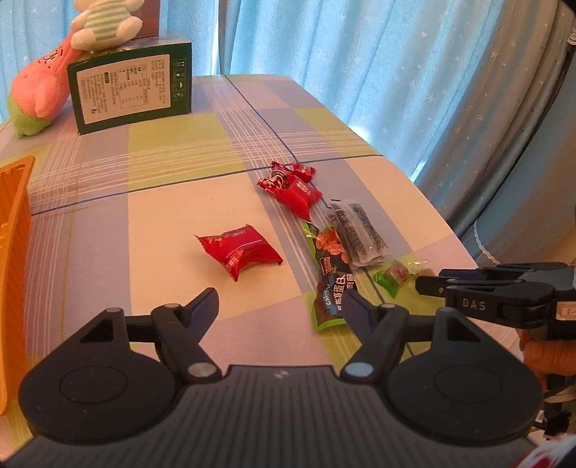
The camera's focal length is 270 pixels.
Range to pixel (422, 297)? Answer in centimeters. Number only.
24.7

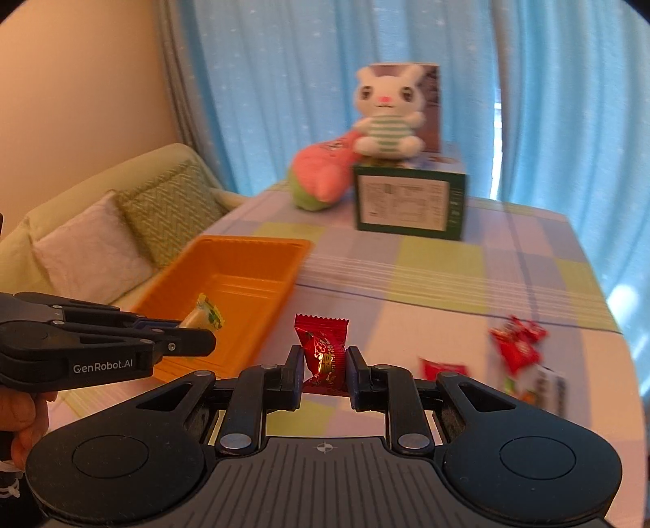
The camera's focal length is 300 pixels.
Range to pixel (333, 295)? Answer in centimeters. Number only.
44.4

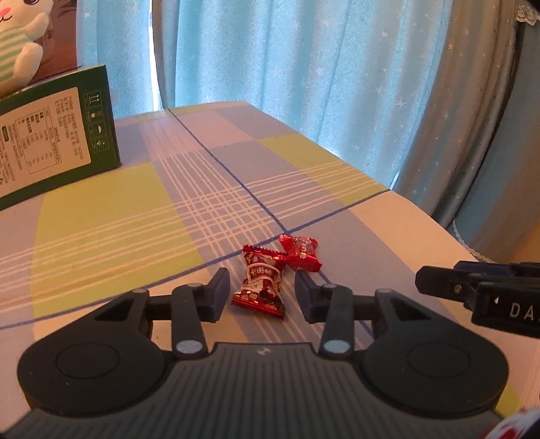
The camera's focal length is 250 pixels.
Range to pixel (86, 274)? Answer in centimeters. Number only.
15.4

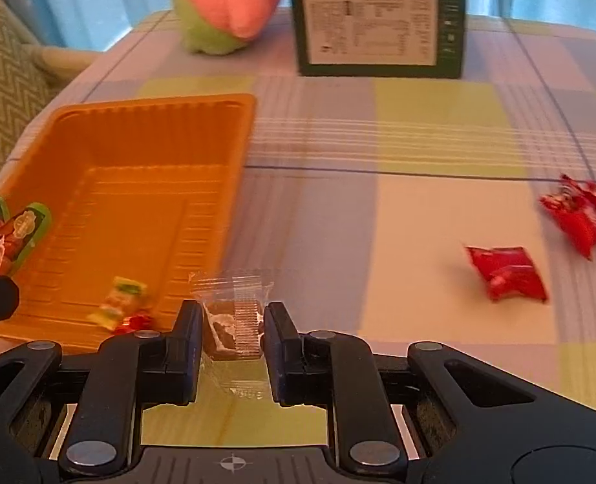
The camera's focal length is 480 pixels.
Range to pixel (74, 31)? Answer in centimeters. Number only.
124.4

